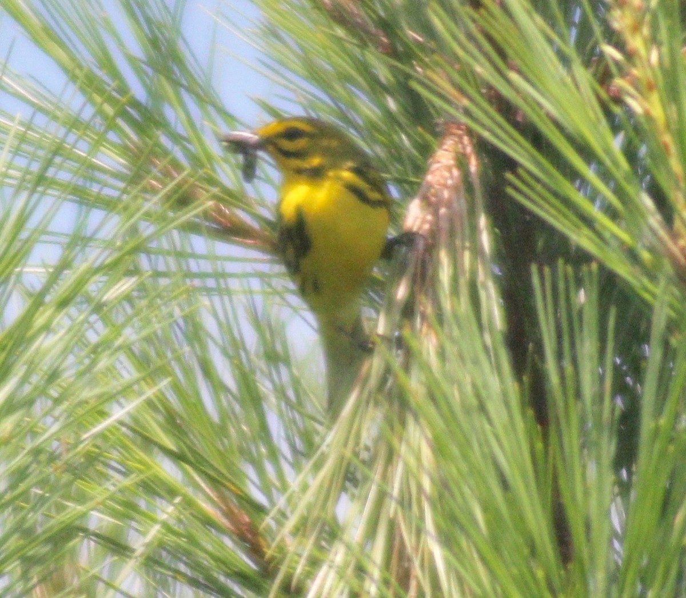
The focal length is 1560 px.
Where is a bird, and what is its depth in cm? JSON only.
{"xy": [324, 230], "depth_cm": 54.9}
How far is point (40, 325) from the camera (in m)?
0.34
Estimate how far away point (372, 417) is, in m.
0.38
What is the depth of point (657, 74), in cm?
32.8
